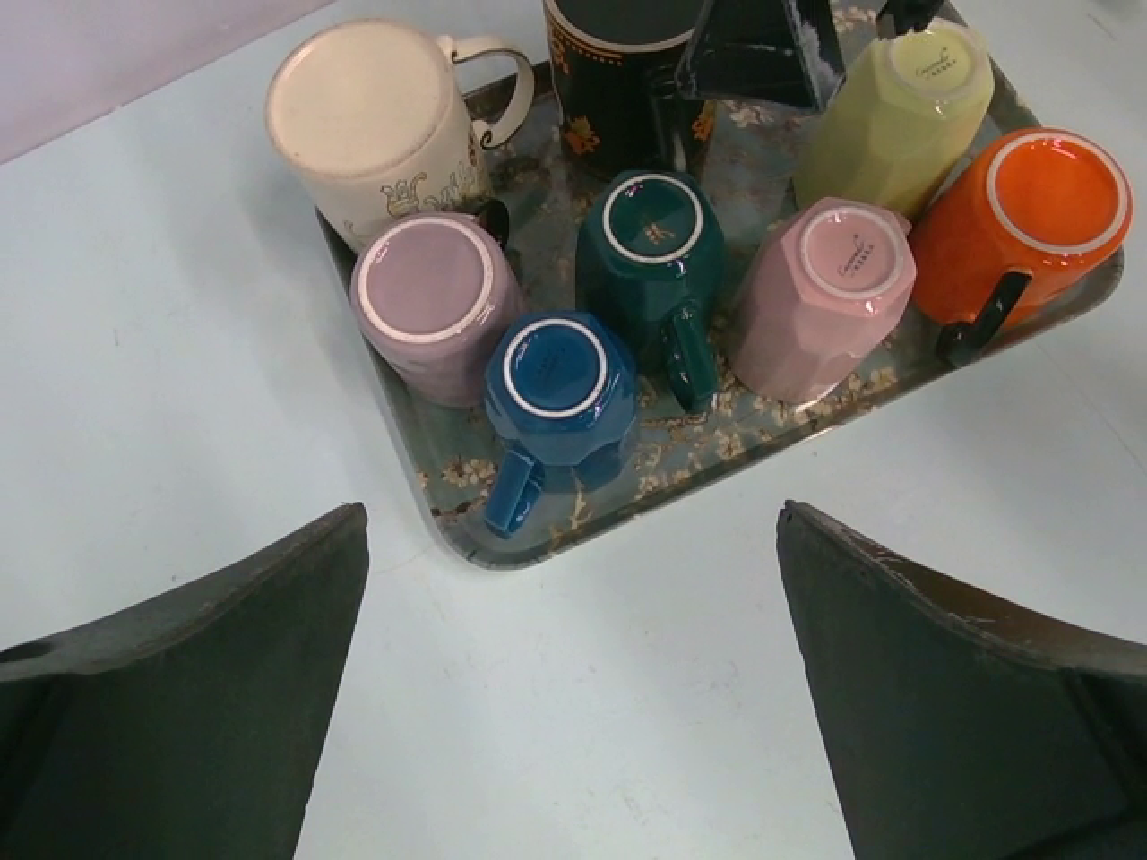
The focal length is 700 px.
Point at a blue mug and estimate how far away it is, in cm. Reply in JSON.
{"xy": [560, 375], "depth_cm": 31.6}
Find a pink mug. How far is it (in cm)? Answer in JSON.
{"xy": [827, 287], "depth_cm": 31.6}
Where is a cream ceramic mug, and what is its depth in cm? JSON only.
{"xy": [377, 133], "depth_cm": 35.4}
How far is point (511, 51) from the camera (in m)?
0.401
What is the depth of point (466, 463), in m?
0.422
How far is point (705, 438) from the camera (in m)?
0.419
